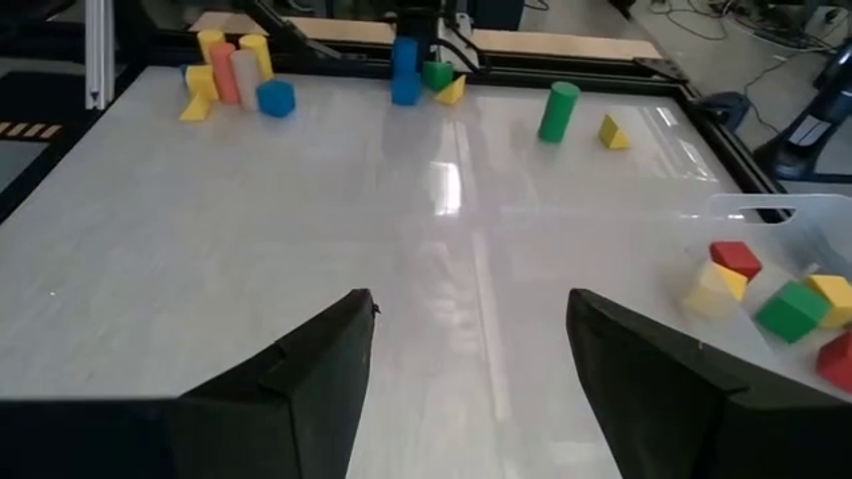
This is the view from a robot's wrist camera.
Looking at the cube near (791, 313) and the green cylinder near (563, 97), the one lying farther from the gripper's fingertips is the green cylinder.
The yellow block near (830, 285) sits, compared with the green cylinder, to the right in the photo.
Direction to move the gripper sideways, toward the red block near (732, 254): right.
The answer for where the yellow block near (830, 285) is vertically in the image relative to the green cylinder is down.
The red block near (732, 254) is the target; the vertical direction the green cylinder needs to travel in the image is down.
